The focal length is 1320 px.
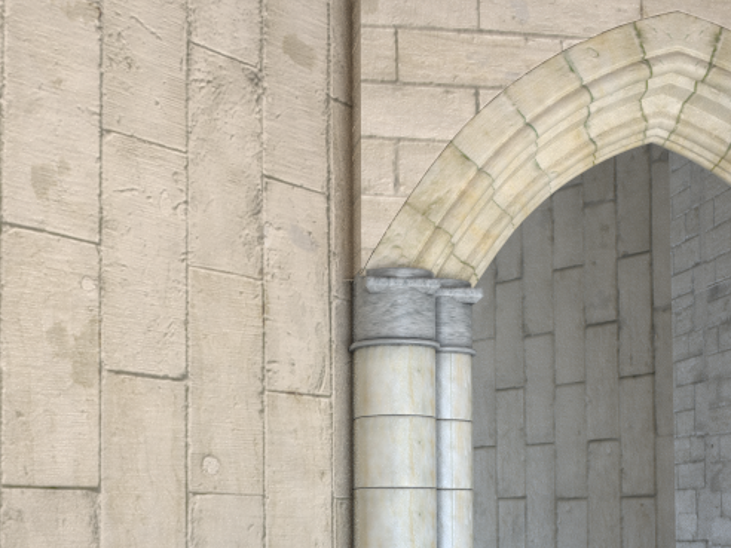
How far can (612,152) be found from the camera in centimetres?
480

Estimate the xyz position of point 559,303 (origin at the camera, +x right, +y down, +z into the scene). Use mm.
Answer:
(1144, 180, 7849)

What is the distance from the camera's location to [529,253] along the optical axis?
809cm

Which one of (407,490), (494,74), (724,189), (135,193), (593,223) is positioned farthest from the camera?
(593,223)

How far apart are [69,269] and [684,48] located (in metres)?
2.31

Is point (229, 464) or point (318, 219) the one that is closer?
point (229, 464)

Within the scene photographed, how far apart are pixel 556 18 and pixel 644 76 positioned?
0.36 metres

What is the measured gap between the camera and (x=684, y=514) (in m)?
6.86

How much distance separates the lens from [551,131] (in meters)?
4.60

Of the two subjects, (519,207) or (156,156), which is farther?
(519,207)

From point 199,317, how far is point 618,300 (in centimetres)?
406

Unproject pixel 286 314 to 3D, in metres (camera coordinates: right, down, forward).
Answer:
(-0.25, 0.13, 4.22)

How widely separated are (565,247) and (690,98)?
10.3 feet

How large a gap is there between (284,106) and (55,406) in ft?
4.50

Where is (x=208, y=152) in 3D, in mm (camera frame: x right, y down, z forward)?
(-473, -362, 4034)

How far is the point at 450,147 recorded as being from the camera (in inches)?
175

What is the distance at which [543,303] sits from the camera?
7950 millimetres

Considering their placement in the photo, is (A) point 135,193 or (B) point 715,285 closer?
(A) point 135,193

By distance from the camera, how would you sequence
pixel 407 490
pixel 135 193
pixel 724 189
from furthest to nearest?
pixel 724 189 > pixel 407 490 > pixel 135 193

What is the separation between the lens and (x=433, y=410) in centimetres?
428

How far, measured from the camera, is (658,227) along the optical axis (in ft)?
24.1

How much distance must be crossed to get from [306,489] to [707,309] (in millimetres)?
3221

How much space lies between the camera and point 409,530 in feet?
13.6
